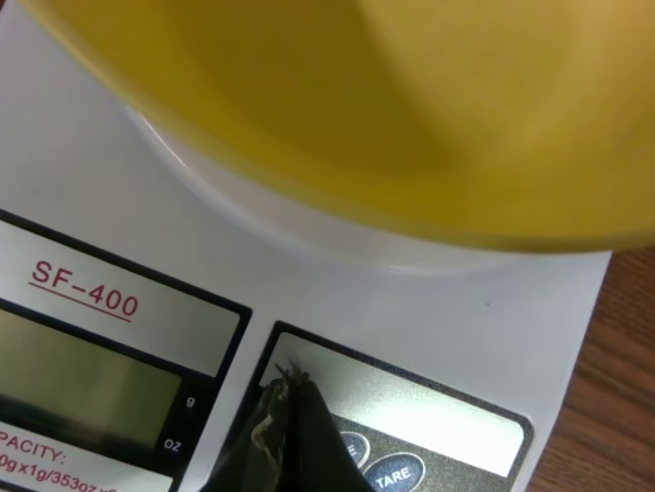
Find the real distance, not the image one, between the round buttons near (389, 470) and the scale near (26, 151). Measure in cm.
10.6 centimeters
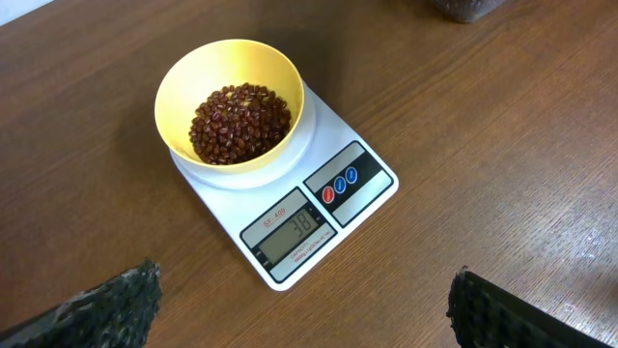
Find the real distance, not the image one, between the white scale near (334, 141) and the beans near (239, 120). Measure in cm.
9.1 centimeters
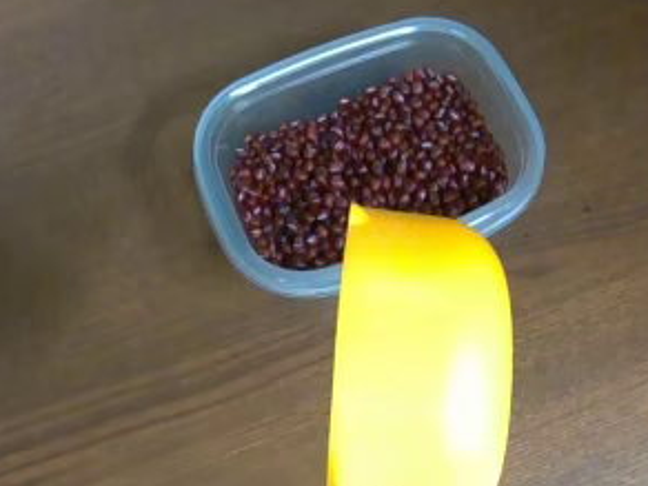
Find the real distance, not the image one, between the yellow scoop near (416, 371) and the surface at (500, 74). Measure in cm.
28.4 centimeters
